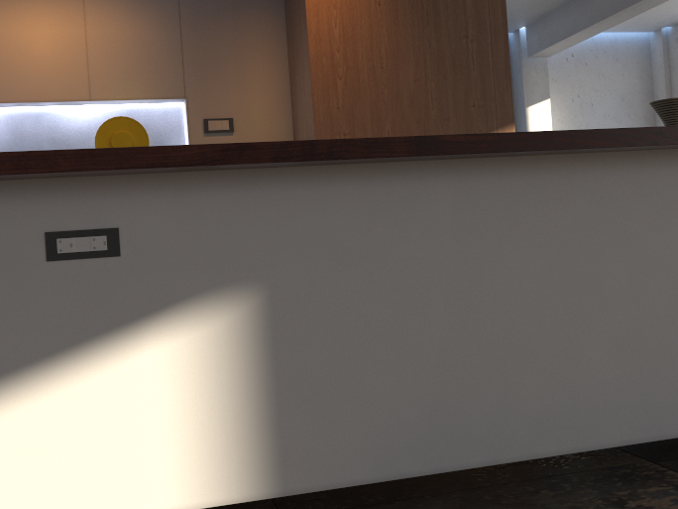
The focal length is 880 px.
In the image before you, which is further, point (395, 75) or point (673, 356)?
point (395, 75)

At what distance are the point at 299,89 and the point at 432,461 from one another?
2772 millimetres

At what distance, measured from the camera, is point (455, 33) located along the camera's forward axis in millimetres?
4494

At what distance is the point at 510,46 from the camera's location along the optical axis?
14.6 meters

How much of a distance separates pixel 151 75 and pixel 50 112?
0.60 meters

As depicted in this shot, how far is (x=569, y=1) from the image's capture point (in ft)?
41.4

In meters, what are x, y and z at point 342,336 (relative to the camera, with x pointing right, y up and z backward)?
(0.01, -0.21, -2.20)

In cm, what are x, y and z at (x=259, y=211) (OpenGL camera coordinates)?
(-19, 10, -215)

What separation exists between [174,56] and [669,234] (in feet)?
10.2

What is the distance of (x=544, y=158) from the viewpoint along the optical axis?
232 centimetres

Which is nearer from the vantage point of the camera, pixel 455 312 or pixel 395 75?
pixel 455 312

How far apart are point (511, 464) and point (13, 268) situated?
155 cm

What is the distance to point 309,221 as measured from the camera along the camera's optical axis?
2181mm

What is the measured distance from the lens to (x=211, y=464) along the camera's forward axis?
6.98ft

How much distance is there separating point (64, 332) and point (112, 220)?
0.28 metres

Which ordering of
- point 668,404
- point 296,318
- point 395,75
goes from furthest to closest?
point 395,75 → point 668,404 → point 296,318

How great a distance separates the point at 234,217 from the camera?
2.14 meters

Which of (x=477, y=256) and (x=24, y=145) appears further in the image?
(x=24, y=145)

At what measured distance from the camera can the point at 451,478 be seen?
2.59m

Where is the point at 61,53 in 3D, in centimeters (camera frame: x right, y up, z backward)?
(-144, 104, -460)

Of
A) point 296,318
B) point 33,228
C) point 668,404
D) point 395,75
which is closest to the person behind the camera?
point 33,228

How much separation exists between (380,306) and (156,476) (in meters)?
0.67

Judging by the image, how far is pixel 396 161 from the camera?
2.21m
